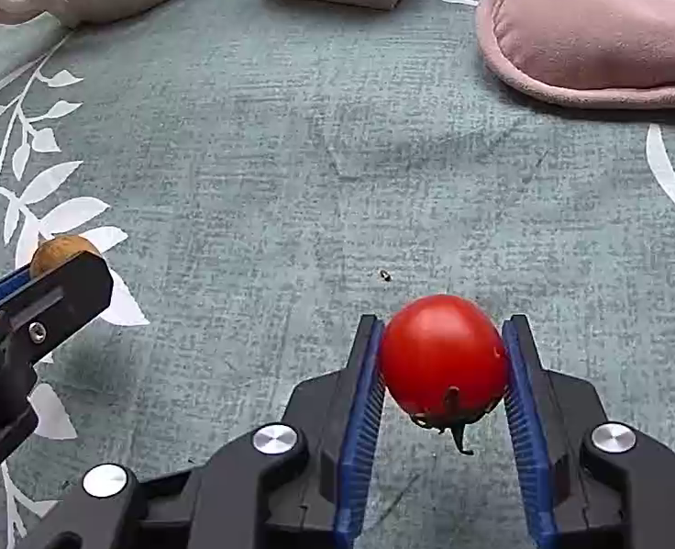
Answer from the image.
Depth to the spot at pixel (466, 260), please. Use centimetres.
The distance between the lens and the spot at pixel (466, 260) is 17.1 centimetres.

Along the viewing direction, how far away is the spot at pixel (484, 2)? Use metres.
From where the picture was taken, the spot at pixel (484, 2) is about 0.214 metres away.

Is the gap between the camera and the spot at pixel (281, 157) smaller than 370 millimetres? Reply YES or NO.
YES

